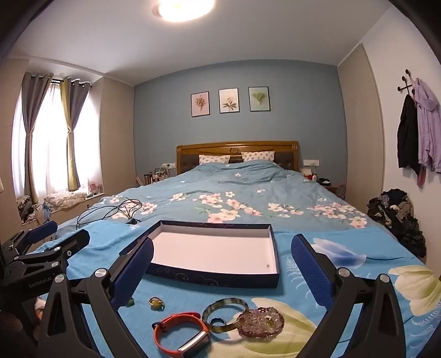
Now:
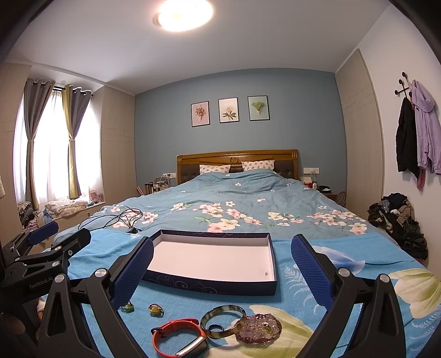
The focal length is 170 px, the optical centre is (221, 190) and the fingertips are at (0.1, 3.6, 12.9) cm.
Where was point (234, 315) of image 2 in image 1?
[236, 308]
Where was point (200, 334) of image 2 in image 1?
[202, 329]
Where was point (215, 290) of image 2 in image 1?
[216, 282]
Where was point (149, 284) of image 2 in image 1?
[149, 277]
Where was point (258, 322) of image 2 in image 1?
[260, 315]
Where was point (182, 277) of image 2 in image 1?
[182, 269]
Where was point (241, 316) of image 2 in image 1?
[244, 309]
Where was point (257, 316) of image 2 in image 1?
[259, 310]
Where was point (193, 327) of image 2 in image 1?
[195, 321]
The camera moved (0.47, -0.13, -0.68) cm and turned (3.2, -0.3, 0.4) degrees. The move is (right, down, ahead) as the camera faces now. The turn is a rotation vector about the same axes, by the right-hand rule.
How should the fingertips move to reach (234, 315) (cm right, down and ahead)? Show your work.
Match in image 1: (236, 308)
Lens distortion: too large to triangulate
Estimated depth: about 19.2 cm
Right of the camera: about 1.8 cm
Down from the camera: about 17.7 cm
From the fingertips = (right, down, depth) - fingertips = (1.8, 17.7, 19.2) - (0.1, 3.6, 12.9) = (1.7, 14.1, 6.3) cm
Would the fingertips close on that exact spot? no
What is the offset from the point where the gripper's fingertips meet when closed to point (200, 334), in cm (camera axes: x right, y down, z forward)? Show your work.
Match in image 1: (202, 329)
Lens distortion: too large to triangulate
Estimated depth: about 14.6 cm
Right of the camera: about -2.5 cm
Down from the camera: about 17.1 cm
From the fingertips = (right, down, depth) - fingertips = (-2.5, 17.1, 14.6) - (0.1, 3.6, 12.9) = (-2.6, 13.5, 1.7) cm
Would the fingertips close on that exact spot? no
